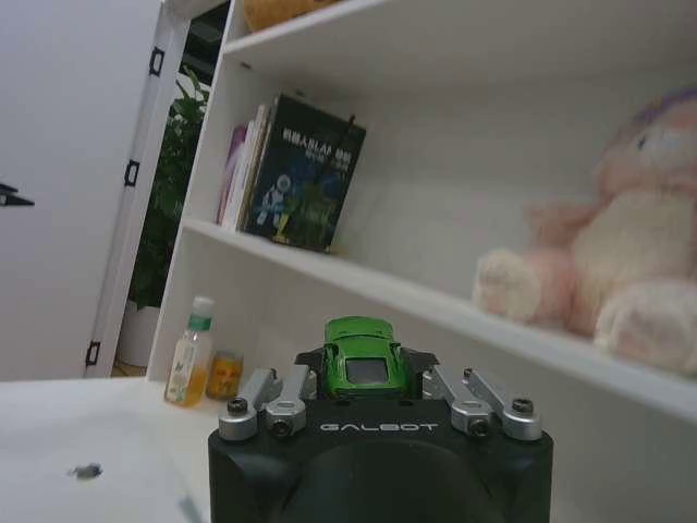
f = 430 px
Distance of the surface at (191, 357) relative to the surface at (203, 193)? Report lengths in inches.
About 12.3 inches.
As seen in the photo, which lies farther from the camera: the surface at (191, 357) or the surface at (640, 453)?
The surface at (191, 357).
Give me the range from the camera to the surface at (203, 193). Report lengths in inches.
About 32.5 inches.
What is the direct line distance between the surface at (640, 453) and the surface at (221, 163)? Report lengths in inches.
About 31.0 inches.
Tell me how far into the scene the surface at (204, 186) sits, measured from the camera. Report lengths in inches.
About 32.4 inches.
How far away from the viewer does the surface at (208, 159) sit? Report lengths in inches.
About 32.4 inches.
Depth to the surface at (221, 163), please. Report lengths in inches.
About 32.9 inches.
